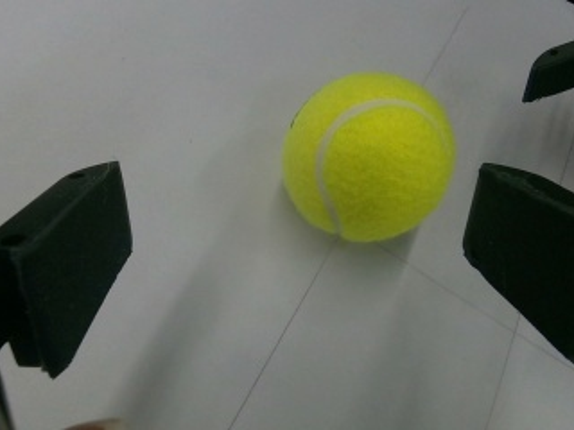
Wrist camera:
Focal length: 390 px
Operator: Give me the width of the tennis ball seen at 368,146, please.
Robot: I'd say 6.0 cm.
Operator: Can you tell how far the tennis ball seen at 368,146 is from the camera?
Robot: It's roughly 12.7 cm from the lens.
